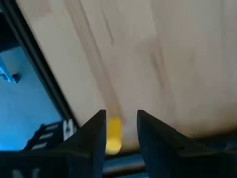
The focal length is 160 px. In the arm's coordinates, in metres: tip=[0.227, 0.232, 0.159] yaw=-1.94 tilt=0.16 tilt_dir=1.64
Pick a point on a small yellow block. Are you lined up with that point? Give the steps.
Small yellow block: pixel (113, 133)
Going straight down, the gripper lands at: (129, 57)
Gap right in the picture ~ -0.018 m
Gap up in the picture ~ -0.122 m
Picture right, in the arm's axes = (cos(yaw), sin(yaw)) = (cos(-1.94), sin(-1.94)) = (-0.361, -0.933)
Picture up, in the arm's axes = (-sin(yaw), cos(yaw)) = (0.933, -0.361)
Move = gap right * picture right + gap up * picture up = -0.018 * (-0.361, -0.933) + (-0.122) * (0.933, -0.361) = (-0.107, 0.061) m
Target = tip + move = (0.227, 0.232) + (-0.107, 0.061) = (0.120, 0.293) m
Distance to move = sqrt((-0.107)**2 + 0.061**2) = 0.123 m
Lined up (within 0.02 m)? 0.123 >= 0.02, so no
